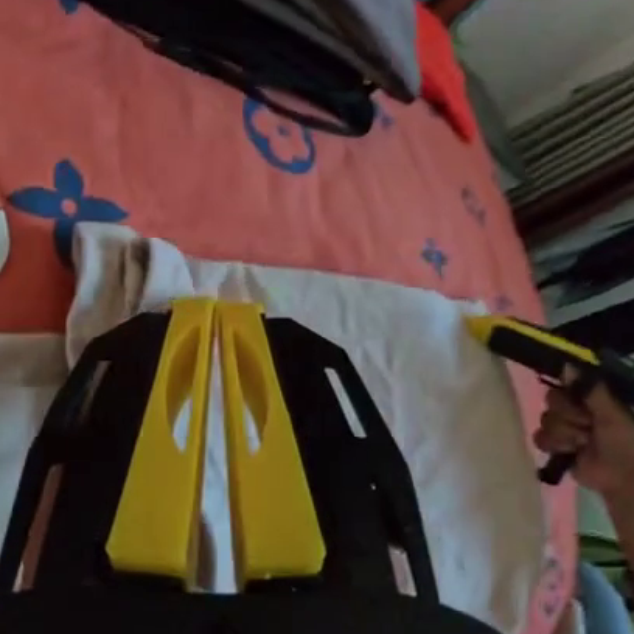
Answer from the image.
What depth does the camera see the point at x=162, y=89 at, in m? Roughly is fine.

~0.21 m

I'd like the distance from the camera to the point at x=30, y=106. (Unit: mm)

~146 mm

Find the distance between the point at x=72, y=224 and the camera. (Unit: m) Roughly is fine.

~0.15 m

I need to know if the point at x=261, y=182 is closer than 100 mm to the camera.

no

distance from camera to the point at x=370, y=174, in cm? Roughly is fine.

~35 cm

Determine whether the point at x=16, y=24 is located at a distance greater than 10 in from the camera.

no

